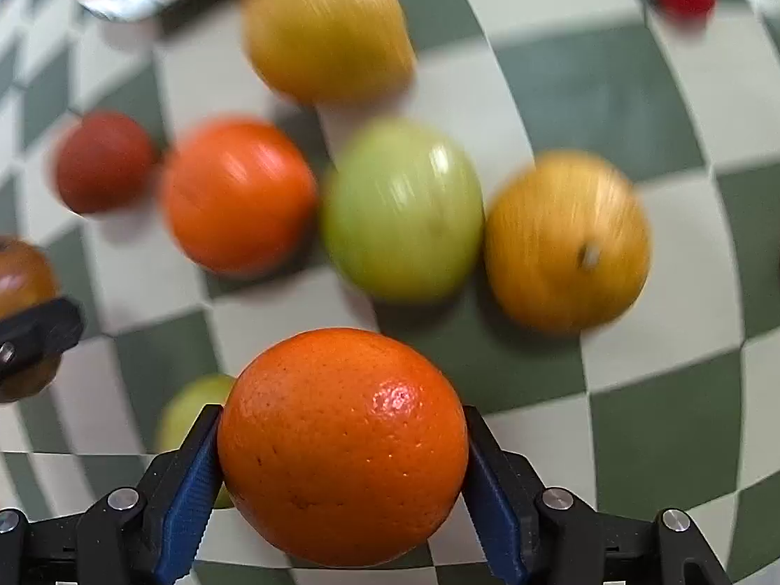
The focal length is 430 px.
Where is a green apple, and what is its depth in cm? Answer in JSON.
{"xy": [401, 200], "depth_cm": 12.0}
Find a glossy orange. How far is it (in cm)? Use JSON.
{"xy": [343, 431], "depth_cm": 8.3}
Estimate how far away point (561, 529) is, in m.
0.061
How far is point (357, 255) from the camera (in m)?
0.128
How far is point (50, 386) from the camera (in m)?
0.255
